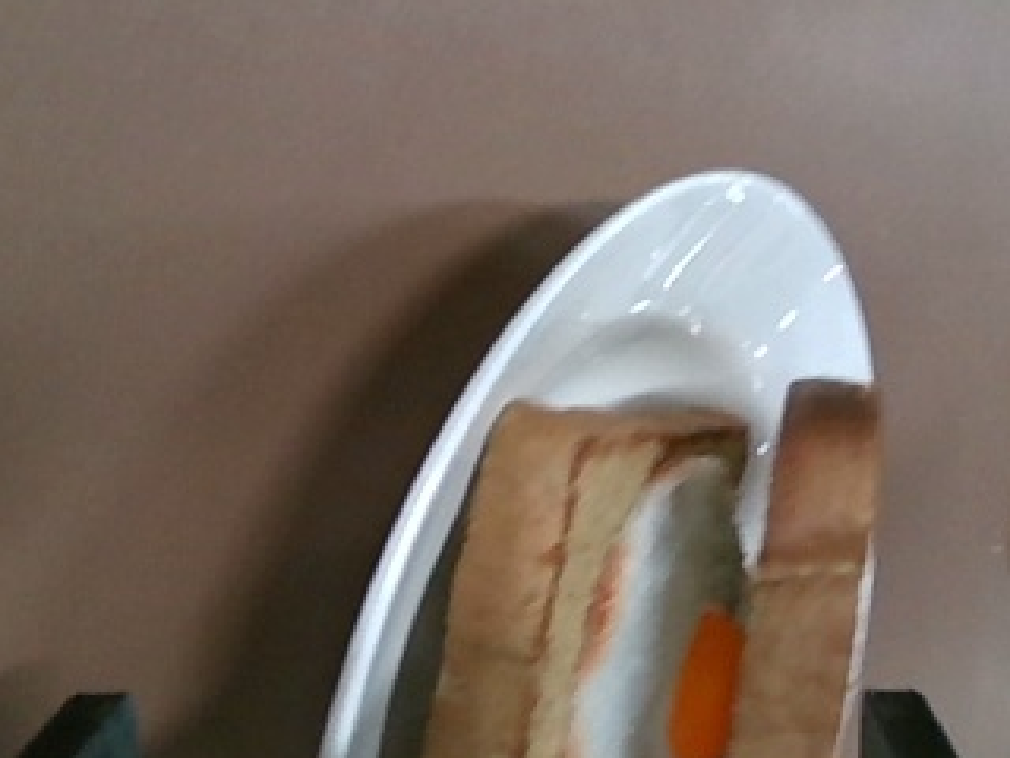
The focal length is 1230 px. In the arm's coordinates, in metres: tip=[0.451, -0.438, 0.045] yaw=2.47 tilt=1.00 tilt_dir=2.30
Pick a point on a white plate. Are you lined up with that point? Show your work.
White plate: pixel (711, 295)
Spot straight below the gripper: (249, 618)
Gap right in the picture ~ 0.122 m
Gap up in the picture ~ 0.025 m
Picture right, in the arm's axes = (cos(yaw), sin(yaw)) = (cos(2.47), sin(2.47)) = (-0.783, 0.622)
Picture up, in the arm's axes = (-sin(yaw), cos(yaw)) = (-0.622, -0.783)
Move = gap right * picture right + gap up * picture up = 0.122 * (-0.783, 0.622) + 0.025 * (-0.622, -0.783) = (-0.111, 0.056) m
New position = tip + move = (0.451, -0.438) + (-0.111, 0.056) = (0.340, -0.382) m
Distance to move = sqrt((-0.111)**2 + 0.056**2) = 0.124 m
Lined up (within 0.02 m)? 0.124 >= 0.02, so no
